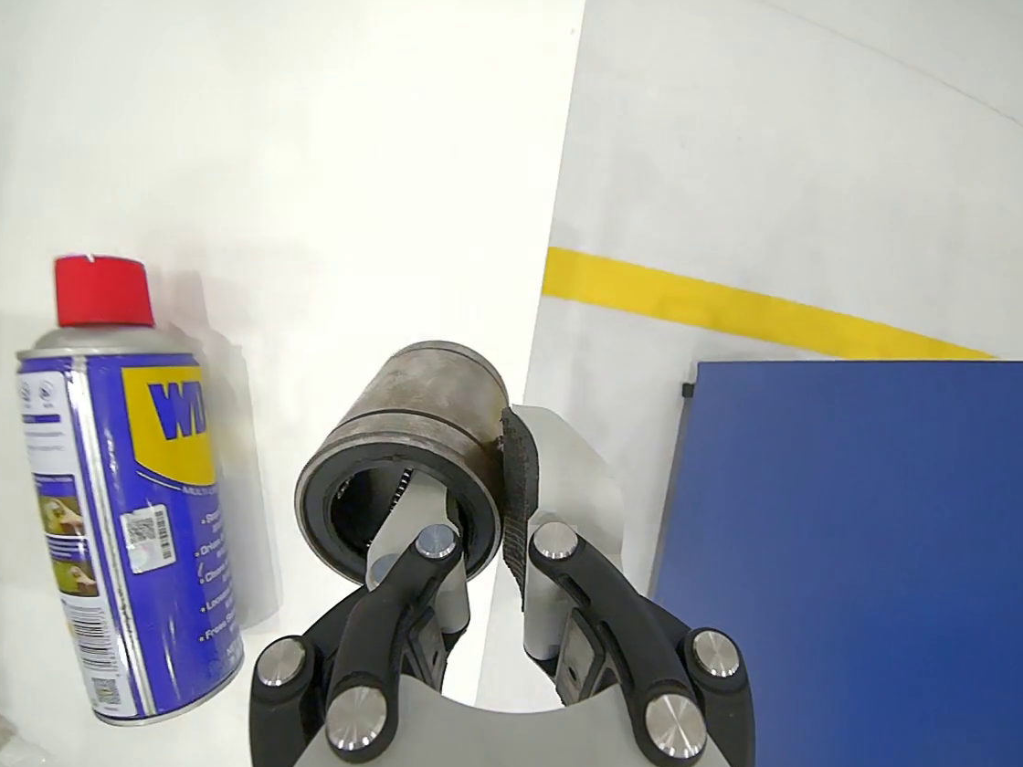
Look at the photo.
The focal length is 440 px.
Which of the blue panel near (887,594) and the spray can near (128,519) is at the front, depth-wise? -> The spray can
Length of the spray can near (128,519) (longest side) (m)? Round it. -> Around 0.19m
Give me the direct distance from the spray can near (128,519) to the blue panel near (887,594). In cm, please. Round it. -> Around 64cm
